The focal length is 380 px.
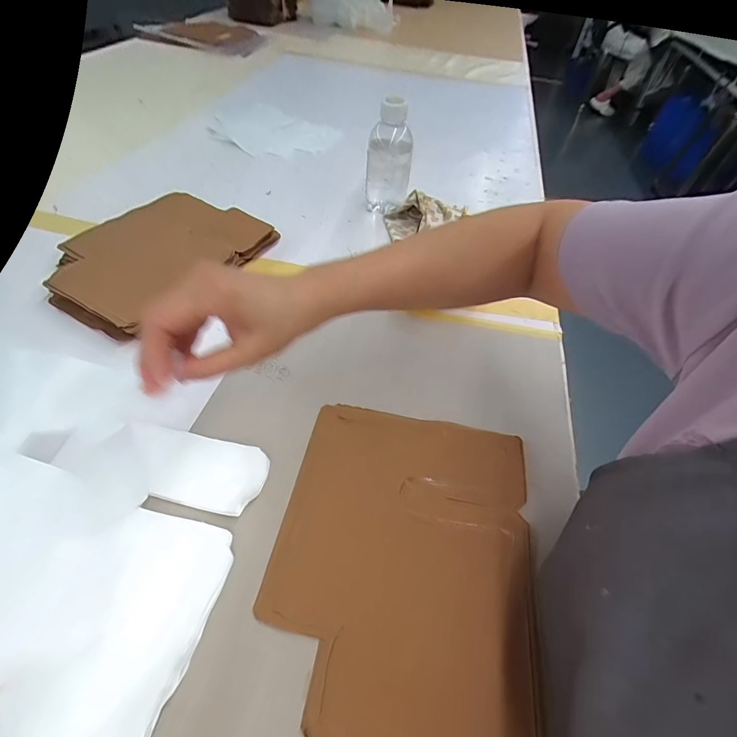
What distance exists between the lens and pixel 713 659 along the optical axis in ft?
0.485

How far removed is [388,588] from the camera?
0.954ft

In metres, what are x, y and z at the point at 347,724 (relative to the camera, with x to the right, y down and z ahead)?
(-0.013, 0.223, 0.239)

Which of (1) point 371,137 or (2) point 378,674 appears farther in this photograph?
(1) point 371,137

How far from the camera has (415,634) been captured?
0.898 feet

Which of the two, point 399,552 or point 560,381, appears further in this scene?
point 560,381

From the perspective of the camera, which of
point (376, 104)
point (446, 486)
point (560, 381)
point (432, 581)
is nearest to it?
point (432, 581)

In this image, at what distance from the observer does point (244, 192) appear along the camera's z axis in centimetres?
67.8

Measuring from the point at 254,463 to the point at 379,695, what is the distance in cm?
19.0

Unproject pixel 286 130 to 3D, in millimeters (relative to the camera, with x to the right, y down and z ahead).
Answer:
(-195, -568, 909)

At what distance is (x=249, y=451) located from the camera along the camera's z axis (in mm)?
344

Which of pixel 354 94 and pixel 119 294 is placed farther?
pixel 354 94

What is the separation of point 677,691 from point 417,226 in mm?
584

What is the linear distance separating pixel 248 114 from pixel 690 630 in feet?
3.671

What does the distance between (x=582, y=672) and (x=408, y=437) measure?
0.211 metres

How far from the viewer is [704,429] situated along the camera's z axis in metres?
0.192

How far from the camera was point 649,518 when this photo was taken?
194mm

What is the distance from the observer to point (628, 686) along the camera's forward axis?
0.166 m

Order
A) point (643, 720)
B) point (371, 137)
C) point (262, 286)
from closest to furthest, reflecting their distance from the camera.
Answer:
point (643, 720) < point (262, 286) < point (371, 137)

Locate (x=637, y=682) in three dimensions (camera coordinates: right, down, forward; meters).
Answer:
(0.116, 0.135, 0.164)

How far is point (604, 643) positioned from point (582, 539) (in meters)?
0.055

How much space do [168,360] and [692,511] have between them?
0.968ft

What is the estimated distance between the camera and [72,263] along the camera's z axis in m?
0.485
